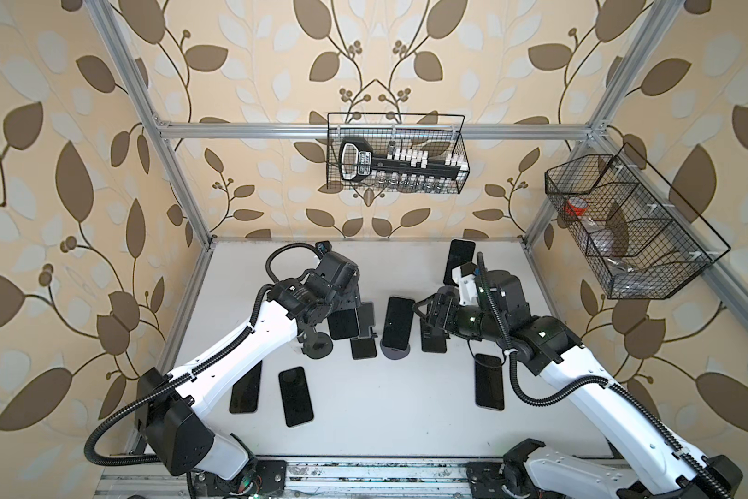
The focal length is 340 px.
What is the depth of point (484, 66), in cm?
82.0
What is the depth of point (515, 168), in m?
1.043
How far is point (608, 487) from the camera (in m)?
0.486
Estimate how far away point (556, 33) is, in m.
0.778
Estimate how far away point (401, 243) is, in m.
1.217
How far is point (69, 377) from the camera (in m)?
0.677
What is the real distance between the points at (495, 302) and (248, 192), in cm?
87.7
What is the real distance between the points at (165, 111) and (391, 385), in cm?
95.9
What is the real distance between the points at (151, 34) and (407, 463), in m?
1.154
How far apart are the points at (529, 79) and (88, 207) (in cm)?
107.0
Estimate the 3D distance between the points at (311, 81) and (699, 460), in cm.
97.3
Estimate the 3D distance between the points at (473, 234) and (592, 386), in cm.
85.5
